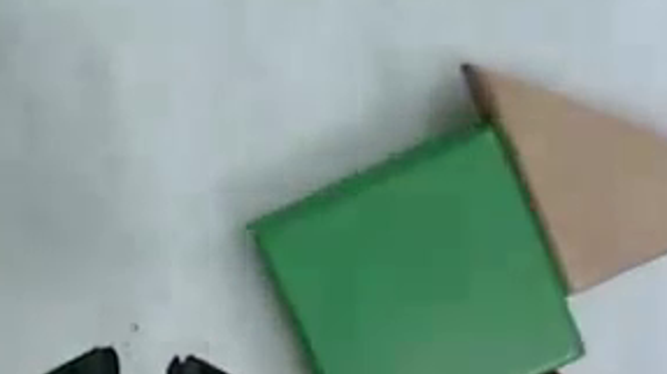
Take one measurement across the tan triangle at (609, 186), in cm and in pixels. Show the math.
Actual span ≈ 2.4 cm
Opposite edges: (569, 287), (635, 123)
Span in pixels = sqrt((635 - 569)^2 + (287 - 123)^2) = 177 px
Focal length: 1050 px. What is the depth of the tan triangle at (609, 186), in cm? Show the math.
Depth = focal length * actual span / span in pixels = 1050 * 2.4 / 177 = 14.2 cm
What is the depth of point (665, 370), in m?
0.150
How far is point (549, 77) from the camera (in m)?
0.146
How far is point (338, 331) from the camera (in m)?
0.143
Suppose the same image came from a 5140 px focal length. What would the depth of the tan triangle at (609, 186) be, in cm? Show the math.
Depth = focal length * actual span / span in pixels = 5140 * 2.4 / 177 = 69.7 cm
